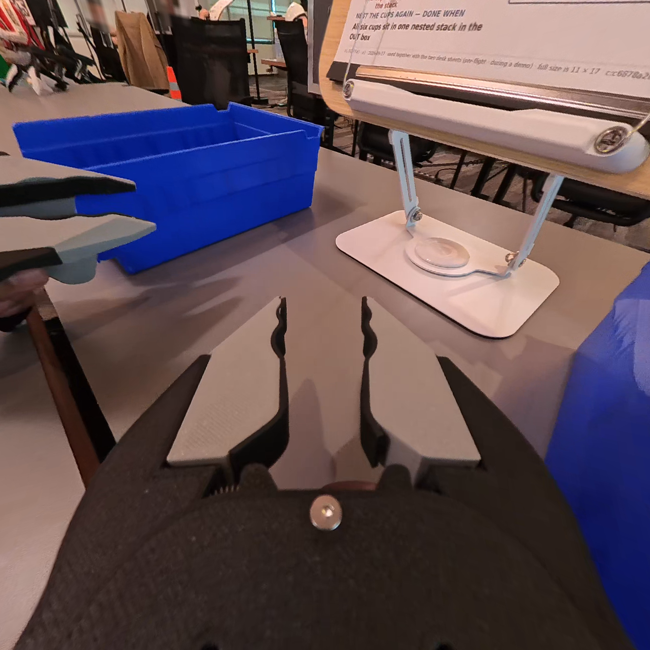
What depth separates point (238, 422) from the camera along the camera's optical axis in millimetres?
70

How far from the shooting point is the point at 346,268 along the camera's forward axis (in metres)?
0.312

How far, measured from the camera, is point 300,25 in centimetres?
197.8

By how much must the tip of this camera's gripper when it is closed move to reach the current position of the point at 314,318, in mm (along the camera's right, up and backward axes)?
(-10, -8, -102)

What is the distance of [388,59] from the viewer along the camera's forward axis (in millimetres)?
221

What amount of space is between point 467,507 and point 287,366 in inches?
6.88

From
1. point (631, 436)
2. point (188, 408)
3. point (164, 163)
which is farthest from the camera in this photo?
point (164, 163)

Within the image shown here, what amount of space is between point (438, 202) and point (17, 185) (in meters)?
0.486

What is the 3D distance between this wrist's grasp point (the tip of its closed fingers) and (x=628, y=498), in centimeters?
13.7

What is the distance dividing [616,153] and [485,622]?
199 millimetres

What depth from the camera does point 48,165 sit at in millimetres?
184

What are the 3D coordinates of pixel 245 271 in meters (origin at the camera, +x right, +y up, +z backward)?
(-0.088, 0.060, -0.301)

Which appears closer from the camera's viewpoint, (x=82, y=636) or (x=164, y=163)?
(x=82, y=636)

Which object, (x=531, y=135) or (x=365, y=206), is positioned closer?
(x=531, y=135)

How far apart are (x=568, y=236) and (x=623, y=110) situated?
31.2cm

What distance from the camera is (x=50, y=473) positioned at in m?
0.158

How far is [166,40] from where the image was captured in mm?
2961

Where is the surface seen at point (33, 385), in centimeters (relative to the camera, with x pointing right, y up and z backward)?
(-20.9, -4.4, -19.5)

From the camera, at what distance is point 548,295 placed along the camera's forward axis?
285mm

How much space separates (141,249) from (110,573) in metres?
0.295

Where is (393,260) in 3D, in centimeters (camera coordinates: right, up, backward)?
(8.1, 7.5, -32.1)

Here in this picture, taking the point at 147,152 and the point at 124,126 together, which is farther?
the point at 147,152

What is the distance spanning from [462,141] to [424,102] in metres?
0.038

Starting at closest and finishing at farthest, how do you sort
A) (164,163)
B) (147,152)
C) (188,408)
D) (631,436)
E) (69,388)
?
(188,408) < (631,436) < (69,388) < (164,163) < (147,152)

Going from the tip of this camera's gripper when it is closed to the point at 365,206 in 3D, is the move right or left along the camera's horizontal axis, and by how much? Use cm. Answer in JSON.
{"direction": "right", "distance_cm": 6.4}

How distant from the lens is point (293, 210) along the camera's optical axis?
396 mm

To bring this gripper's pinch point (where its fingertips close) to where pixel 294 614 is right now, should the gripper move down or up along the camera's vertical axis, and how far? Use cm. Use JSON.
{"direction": "down", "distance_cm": 5.6}
